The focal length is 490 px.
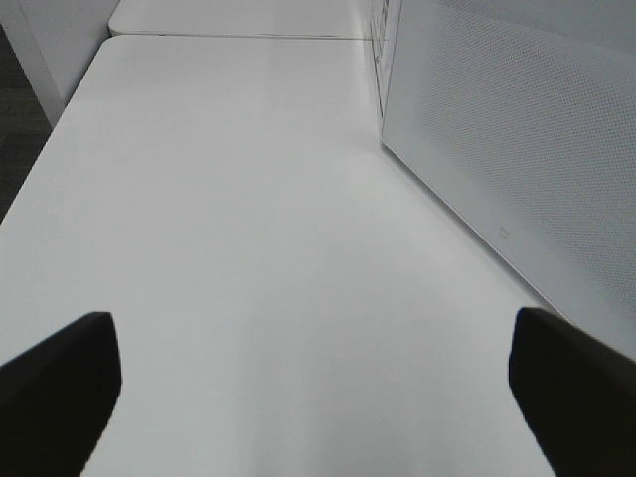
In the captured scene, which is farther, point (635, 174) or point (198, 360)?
point (198, 360)

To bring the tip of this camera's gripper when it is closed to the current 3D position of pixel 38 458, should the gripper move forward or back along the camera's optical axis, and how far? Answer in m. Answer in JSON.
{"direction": "back", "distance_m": 0.033}

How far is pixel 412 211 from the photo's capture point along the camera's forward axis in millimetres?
456

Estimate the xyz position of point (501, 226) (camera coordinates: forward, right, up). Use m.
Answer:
(0.414, 0.155, -0.008)

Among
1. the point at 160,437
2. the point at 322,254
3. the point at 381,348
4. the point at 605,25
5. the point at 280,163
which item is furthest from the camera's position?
the point at 280,163

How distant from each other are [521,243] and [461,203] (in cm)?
6.8

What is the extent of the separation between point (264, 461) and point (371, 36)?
21.47 inches

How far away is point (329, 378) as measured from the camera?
13.61 inches

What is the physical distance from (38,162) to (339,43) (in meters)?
0.395

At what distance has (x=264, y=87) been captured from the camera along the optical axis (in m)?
0.590

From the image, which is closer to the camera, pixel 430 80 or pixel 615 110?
pixel 615 110

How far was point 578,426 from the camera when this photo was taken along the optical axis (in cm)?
9.5

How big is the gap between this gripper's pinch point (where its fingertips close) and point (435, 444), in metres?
0.241

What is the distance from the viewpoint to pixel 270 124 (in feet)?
1.775

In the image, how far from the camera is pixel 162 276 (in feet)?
1.317

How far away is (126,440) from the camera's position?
31.7 centimetres

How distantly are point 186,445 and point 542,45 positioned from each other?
0.341 m

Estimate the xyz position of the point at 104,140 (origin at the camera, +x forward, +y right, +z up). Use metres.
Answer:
(0.518, -0.221, 0.080)

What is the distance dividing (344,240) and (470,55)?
0.590ft

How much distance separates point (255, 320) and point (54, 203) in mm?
230

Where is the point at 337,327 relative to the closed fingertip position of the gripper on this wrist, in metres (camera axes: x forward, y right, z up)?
(0.252, 0.016, -0.052)

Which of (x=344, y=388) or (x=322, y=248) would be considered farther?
(x=322, y=248)

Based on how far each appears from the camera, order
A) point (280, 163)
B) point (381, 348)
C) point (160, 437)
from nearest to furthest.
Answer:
1. point (160, 437)
2. point (381, 348)
3. point (280, 163)

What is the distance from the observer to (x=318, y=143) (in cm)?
52.1

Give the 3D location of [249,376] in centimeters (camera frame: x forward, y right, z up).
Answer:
(34.6, -4.7, -11.2)

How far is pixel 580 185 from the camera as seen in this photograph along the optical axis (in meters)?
0.325

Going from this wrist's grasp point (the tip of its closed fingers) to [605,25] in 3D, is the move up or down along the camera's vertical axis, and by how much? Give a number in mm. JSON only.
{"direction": "up", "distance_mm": 138}
